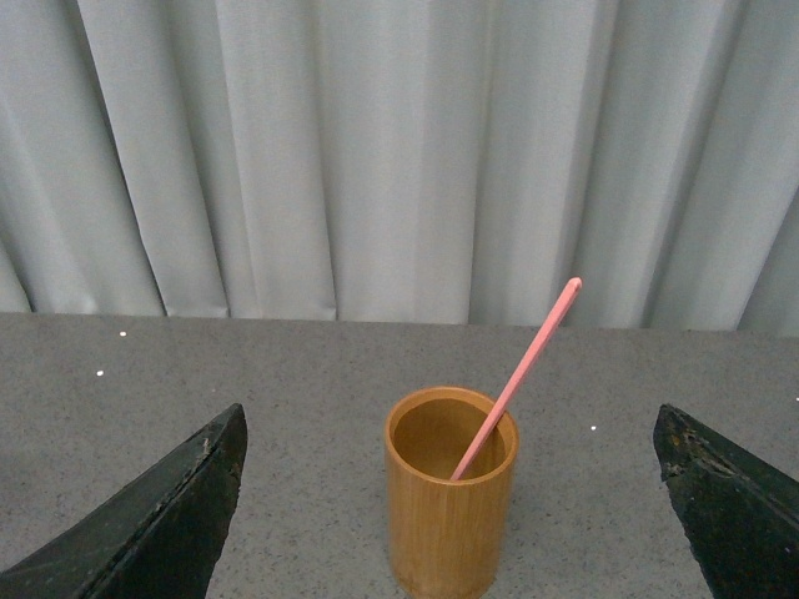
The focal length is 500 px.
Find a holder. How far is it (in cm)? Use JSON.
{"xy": [448, 498], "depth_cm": 28.1}
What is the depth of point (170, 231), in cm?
57.4
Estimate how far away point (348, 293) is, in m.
0.646
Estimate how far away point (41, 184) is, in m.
0.559
